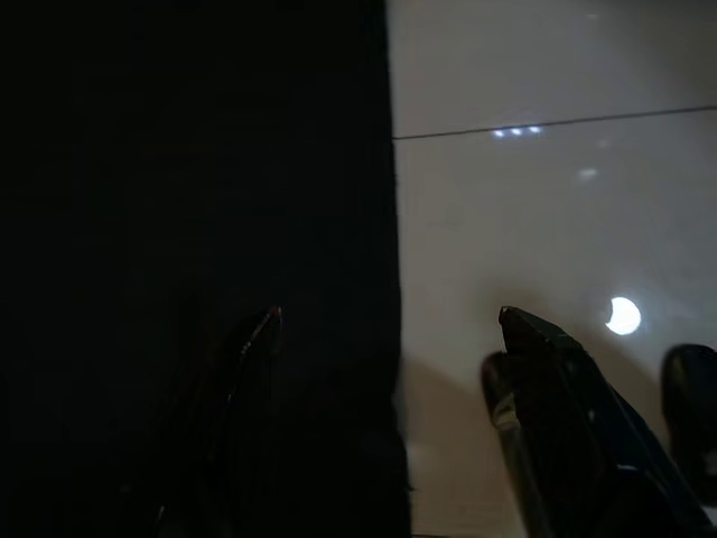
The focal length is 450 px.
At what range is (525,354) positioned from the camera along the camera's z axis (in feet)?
0.327

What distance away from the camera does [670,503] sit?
61mm

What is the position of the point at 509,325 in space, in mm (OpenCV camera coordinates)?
(36, 13, 110)

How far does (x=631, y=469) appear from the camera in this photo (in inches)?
2.57

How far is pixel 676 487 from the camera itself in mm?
63

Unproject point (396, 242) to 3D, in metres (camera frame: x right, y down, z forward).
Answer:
(0.043, -0.037, 0.583)

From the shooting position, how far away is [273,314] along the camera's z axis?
0.105 meters

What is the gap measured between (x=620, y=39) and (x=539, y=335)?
1.017 metres

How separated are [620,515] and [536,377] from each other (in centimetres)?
3.1

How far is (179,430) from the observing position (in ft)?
0.230

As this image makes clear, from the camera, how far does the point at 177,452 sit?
6.7 centimetres

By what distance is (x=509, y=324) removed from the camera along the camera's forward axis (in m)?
0.110

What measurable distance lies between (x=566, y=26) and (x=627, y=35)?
12.3 cm

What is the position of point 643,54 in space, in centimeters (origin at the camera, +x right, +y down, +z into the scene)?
(54.3, -42.1, 86.3)

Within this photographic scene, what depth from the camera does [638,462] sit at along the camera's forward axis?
66 mm

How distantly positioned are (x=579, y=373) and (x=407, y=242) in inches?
20.06
